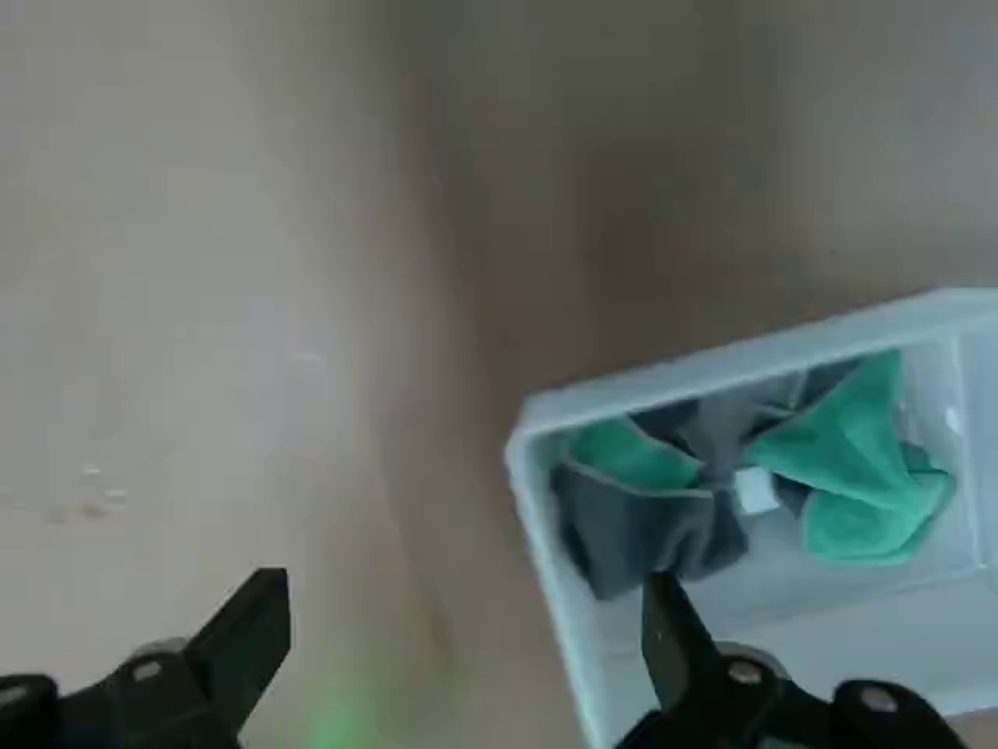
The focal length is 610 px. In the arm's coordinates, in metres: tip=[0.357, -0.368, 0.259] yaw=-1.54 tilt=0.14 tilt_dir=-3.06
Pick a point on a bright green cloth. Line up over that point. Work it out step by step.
Bright green cloth: at (878, 495)
Spot straight below the gripper: (493, 354)
Gap right in the picture ≈ 0.238 m
Gap up in the picture ≈ -0.075 m
Picture right, in the arm's axes = (cos(yaw), sin(yaw)) = (cos(-1.54), sin(-1.54)) = (0.031, -1.000)
Picture up, in the arm's axes = (-sin(yaw), cos(yaw)) = (1.000, 0.031)
Move = gap right × picture right + gap up × picture up = 0.238 × (0.031, -1.000) + (-0.075) × (1.000, 0.031) = (-0.068, -0.240) m
Goal = tip + move = (0.357, -0.368) + (-0.068, -0.240) = (0.289, -0.608) m
Distance to move = √((-0.068)² + (-0.240)²) = 0.249 m
Lined up before moving (within 0.02 m)? 0.249 ≥ 0.02, so no
